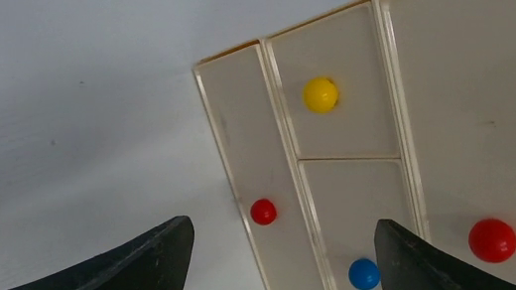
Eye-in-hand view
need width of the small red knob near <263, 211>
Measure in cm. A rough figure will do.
About 2 cm, judging by the image.
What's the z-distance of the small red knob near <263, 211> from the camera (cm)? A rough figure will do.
Depth: 28 cm.
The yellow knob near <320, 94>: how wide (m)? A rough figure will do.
That'd be about 0.02 m.
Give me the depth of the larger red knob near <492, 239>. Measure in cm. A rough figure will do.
That's 17 cm.
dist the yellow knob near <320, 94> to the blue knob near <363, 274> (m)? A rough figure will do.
It comes to 0.11 m.
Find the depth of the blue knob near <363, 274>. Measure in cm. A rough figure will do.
Roughly 23 cm.
